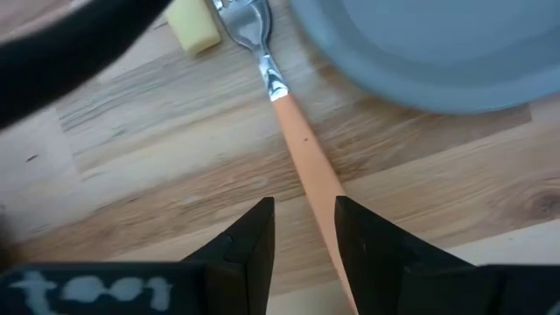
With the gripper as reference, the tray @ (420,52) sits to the right.
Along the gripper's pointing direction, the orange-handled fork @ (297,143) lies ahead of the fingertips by 23 millimetres.
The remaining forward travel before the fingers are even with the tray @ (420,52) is 35 millimetres.
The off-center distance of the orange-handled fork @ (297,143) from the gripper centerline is 3 millimetres left.
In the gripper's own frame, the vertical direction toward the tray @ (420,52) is up.
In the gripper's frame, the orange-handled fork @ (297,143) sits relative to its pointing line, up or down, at 20 millimetres up.
